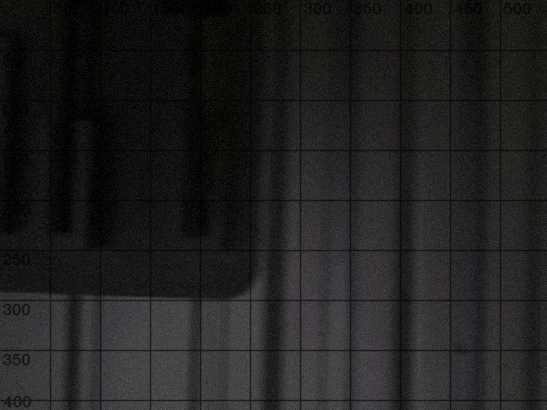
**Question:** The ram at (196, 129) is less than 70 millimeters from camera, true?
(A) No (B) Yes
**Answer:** (A) No

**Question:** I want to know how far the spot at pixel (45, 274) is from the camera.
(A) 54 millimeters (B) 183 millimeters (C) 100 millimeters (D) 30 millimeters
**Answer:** (B) 183 millimeters

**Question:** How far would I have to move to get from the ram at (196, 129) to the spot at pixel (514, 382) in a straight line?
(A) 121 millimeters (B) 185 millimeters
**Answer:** (A) 121 millimeters

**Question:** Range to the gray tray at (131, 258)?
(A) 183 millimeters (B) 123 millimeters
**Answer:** (A) 183 millimeters

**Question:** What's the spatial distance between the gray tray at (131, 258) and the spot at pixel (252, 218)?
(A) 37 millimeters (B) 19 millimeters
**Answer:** (A) 37 millimeters

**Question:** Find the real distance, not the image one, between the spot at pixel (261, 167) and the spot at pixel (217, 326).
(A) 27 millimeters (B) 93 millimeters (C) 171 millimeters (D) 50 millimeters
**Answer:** (D) 50 millimeters

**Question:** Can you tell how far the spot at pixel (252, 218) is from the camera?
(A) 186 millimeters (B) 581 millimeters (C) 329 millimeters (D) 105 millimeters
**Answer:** (A) 186 millimeters

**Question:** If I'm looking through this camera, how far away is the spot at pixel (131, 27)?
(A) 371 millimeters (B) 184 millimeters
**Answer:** (B) 184 millimeters

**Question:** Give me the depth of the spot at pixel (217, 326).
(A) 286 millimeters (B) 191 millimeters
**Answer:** (B) 191 millimeters

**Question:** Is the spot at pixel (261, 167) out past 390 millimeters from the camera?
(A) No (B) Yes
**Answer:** (A) No

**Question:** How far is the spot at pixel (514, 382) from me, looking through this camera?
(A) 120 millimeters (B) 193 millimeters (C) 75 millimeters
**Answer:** (B) 193 millimeters

